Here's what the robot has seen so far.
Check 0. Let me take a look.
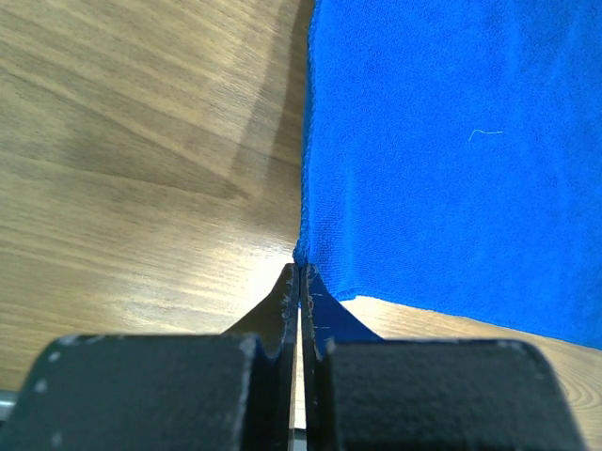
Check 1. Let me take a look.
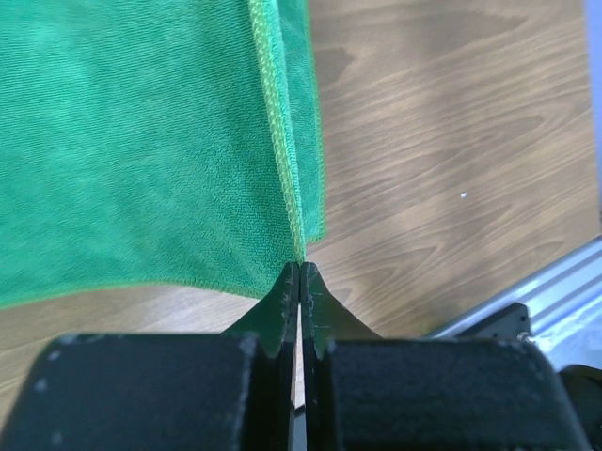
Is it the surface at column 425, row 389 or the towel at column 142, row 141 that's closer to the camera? The surface at column 425, row 389 is in front.
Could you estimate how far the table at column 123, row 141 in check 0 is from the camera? Its depth is about 160 millimetres.
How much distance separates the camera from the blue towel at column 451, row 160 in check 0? Depth: 213 millimetres.
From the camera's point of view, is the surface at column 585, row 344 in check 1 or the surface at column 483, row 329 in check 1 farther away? The surface at column 585, row 344 in check 1 lies farther out.
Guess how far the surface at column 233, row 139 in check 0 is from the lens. 175 millimetres.
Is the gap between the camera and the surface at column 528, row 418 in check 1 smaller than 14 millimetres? No.
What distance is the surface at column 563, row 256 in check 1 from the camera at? I'd estimate 394 millimetres.
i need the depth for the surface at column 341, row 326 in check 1 About 83 millimetres from the camera.
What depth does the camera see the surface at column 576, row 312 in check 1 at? Roughly 405 millimetres.
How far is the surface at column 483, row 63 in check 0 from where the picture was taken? Maybe 202 millimetres.
